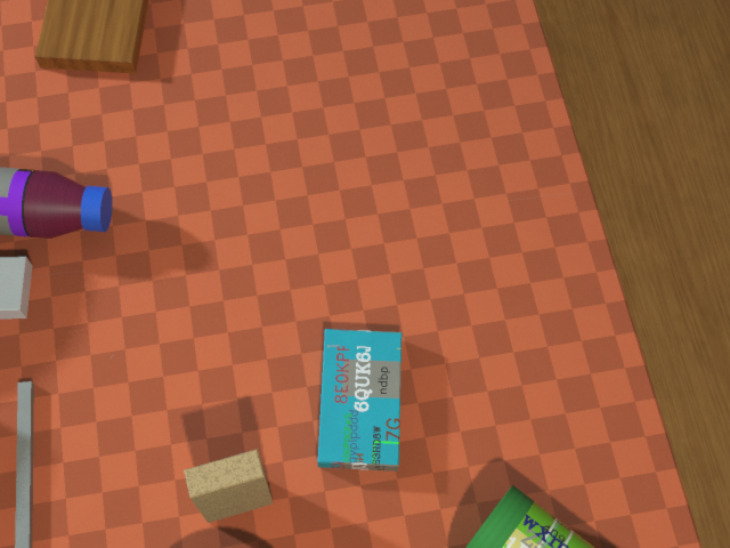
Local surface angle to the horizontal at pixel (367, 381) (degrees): 0°
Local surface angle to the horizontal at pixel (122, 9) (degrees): 0°
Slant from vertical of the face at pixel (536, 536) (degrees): 74°
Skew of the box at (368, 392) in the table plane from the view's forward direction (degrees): 2°
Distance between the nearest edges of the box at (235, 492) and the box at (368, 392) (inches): 1.3 inches
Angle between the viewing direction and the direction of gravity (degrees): 23°
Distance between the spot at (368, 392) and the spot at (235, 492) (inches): 4.6 inches
